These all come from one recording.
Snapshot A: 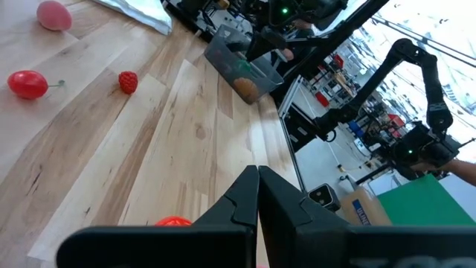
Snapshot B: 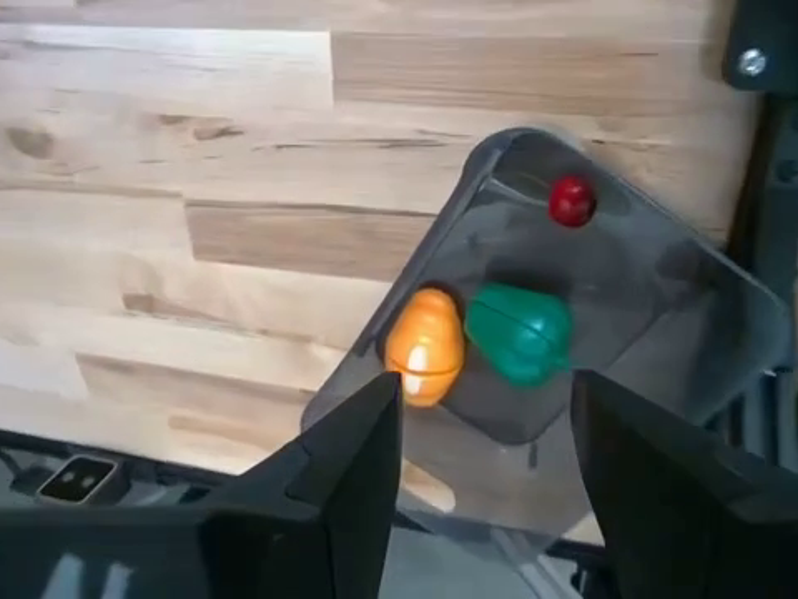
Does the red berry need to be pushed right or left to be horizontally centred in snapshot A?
Right
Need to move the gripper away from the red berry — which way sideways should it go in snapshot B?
Left
